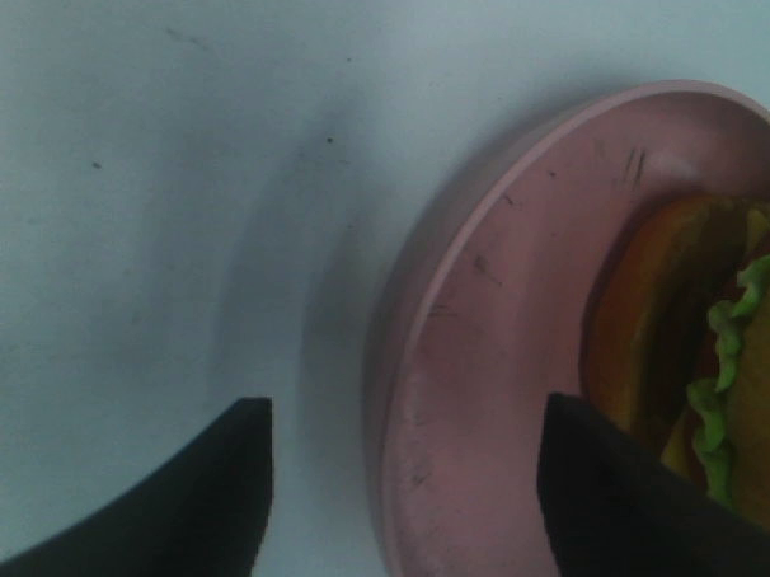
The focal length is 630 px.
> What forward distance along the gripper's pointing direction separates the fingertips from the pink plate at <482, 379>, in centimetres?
6.5
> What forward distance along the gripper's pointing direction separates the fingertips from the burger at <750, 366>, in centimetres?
3.6
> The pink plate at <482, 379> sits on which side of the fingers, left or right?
right
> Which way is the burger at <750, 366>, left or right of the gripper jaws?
right
